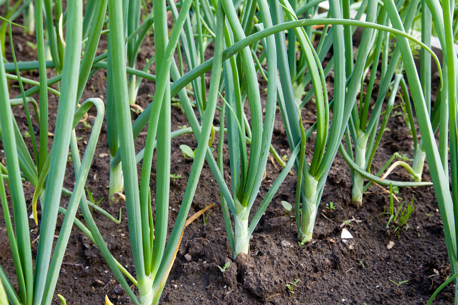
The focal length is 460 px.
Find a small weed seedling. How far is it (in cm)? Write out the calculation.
Position in the image: (405, 216)
Edge pixels: (396, 234), (413, 195)
Apparent size = √((413 - 396)² + (234 - 195)²) = 43 px
True size ≈ 4.5 cm
Distance = focal length × true size / apparent size = 460 × 4.5 / 43 = 48.1 cm
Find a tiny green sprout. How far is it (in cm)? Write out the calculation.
Position in the image: (190, 151)
Edge pixels: (181, 151), (213, 151)
Apparent size = 213 - 181 = 32 px
True size ≈ 3.6 cm
Distance = focal length × true size / apparent size = 460 × 3.6 / 32 = 51.8 cm
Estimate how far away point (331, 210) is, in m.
0.505
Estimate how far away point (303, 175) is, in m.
0.429
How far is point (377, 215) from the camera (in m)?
0.508
